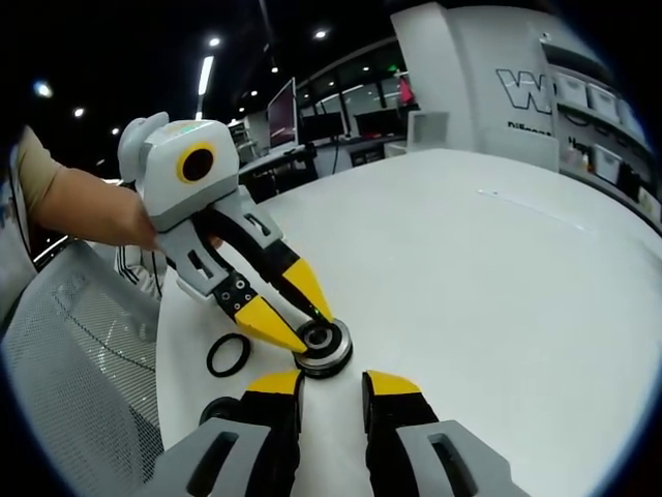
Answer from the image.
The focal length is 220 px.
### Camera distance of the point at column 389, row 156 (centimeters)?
Approx. 185.7 cm.

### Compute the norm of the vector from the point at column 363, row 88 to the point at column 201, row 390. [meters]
Approx. 4.095 m.

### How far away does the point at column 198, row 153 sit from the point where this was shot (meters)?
Approx. 0.105 m.

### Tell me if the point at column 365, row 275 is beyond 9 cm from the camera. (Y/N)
Y.

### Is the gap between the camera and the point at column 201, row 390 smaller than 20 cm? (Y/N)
Y.

